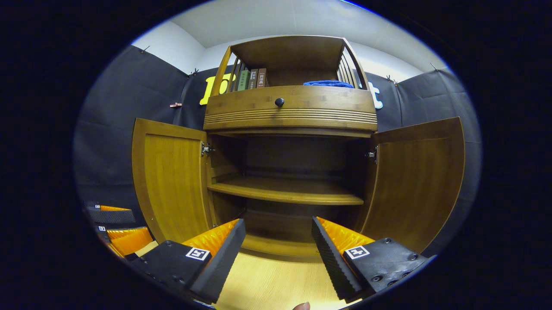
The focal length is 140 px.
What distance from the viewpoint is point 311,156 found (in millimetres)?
711

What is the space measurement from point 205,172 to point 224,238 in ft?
1.208

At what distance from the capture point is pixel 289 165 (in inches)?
28.67

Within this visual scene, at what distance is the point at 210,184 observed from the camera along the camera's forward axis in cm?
43.9

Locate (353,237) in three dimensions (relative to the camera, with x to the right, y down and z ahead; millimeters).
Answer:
(62, 72, 82)

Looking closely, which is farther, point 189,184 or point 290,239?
point 290,239

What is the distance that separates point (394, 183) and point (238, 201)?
0.687m

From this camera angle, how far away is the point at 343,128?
0.314m

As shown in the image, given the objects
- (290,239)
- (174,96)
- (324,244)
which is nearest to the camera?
(324,244)

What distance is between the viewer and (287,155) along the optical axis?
73.1 centimetres

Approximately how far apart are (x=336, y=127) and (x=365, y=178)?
7.75 inches

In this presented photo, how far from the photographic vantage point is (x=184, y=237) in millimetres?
286

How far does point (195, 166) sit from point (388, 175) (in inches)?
20.36

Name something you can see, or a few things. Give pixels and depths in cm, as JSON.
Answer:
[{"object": "shoe cabinet", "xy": [291, 128], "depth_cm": 35.3}]

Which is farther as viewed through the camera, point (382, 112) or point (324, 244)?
point (382, 112)

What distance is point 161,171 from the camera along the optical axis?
0.790 ft

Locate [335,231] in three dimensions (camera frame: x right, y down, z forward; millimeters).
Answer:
(52, 75, 101)

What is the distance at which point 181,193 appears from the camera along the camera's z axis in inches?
12.09
